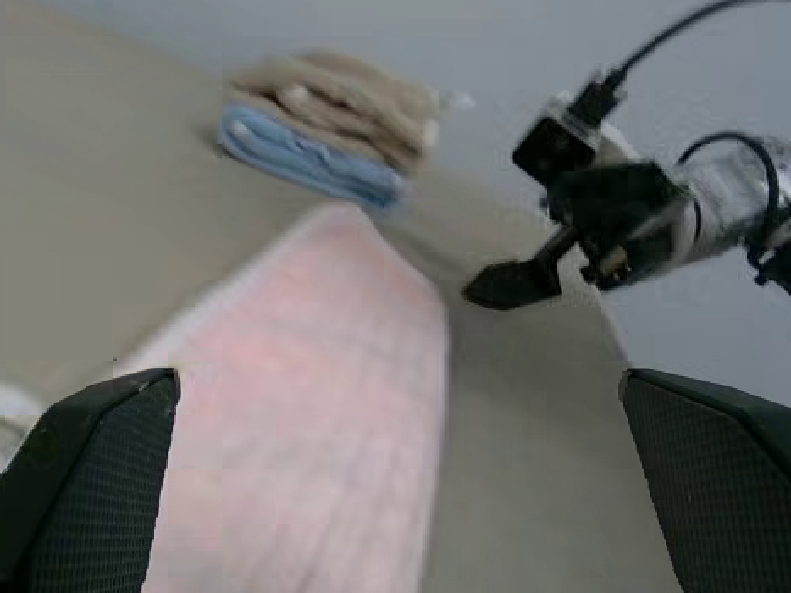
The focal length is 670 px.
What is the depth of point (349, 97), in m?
0.473
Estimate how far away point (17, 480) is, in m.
0.066
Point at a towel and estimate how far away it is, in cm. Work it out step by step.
Position in the image: (253, 138)
Endpoints: (222, 124), (398, 198)
Size in the image = √((398 − 222)² + (198 − 124)²) = 191 px
Real size ≈ 14.0 cm
Distance = focal length × real size ÷ size in the image = 670 × 14.0 ÷ 191 = 49.1 cm
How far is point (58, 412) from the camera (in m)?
0.078
